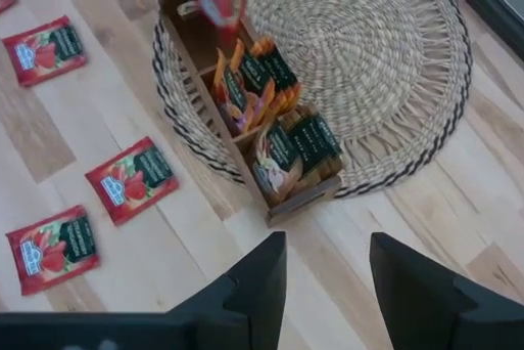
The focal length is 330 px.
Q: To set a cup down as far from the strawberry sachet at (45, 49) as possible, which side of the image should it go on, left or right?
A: right
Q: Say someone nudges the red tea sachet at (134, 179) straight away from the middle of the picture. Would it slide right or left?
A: left
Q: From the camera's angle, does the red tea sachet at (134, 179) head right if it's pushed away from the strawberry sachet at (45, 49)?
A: yes
